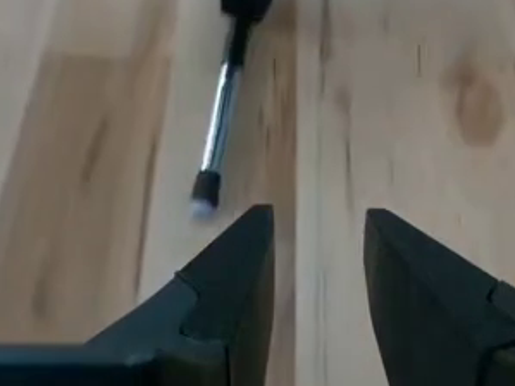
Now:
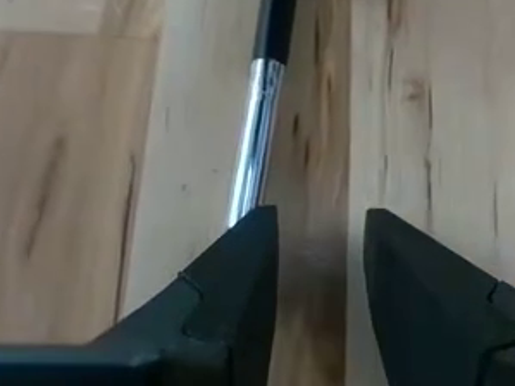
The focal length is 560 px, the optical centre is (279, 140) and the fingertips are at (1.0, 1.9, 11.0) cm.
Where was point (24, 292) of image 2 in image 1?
[77, 227]
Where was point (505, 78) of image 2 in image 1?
[398, 90]
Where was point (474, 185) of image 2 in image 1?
[377, 156]
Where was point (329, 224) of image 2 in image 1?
[283, 181]
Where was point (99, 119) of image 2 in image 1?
[129, 111]
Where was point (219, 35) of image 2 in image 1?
[208, 60]
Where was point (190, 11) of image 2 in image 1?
[189, 45]
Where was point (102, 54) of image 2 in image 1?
[132, 70]
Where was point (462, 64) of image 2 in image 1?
[370, 81]
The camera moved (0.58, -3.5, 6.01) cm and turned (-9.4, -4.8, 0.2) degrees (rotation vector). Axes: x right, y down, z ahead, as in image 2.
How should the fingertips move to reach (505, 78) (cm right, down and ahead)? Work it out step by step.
Same point in image 1: (398, 90)
Lens distortion: small
With the camera's turn undone = (398, 90) rotated by (9.4, 4.8, -0.2) degrees = (452, -8)
Shift in y = -8 - 78 = -86 px
Pixels from centre = -8 - 140 = -148 px
Depth = (focal length * move down - pixels from centre * move ahead) / shift = (560 * (-3.5) - (-148) * 6.01) / (-86) = (-1960 - (-889.48)) / (-86) = -1070.52 / (-86) = 12.4 cm
Right of the camera = (x - centre x) * depth / focal length = (505 - 279) * 12.4 / 560 = 5.0 cm
Down from the camera = (y - centre y) * depth / focal length = (78 - 140) * 12.4 / 560 = -1.4 cm
Offset = (right, down, depth) - fingertips = (5.0, -1.4, 12.4) - (1.0, 1.9, 11.0) = (4.0, -3.3, 1.4) cm
Between the fingers? no
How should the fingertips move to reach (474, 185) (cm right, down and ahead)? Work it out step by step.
Same point in image 1: (377, 156)
Lens distortion: small
With the camera's turn undone = (377, 156) rotated by (9.4, 4.8, -0.2) degrees = (427, 63)
Shift in y = 63 - 185 = -122 px
Pixels from centre = 63 - 140 = -77 px
Depth = (focal length * move down - pixels from centre * move ahead) / shift = (560 * (-3.5) - (-77) * 6.01) / (-122) = (-1960 - (-462.77)) / (-122) = -1497.23 / (-122) = 12.3 cm
Right of the camera = (x - centre x) * depth / focal length = (474 - 279) * 12.3 / 560 = 4.3 cm
Down from the camera = (y - centre y) * depth / focal length = (185 - 140) * 12.3 / 560 = 1.0 cm
Offset = (right, down, depth) - fingertips = (4.3, 1.0, 12.3) - (1.0, 1.9, 11.0) = (3.3, -0.9, 1.3) cm
Between the fingers? no
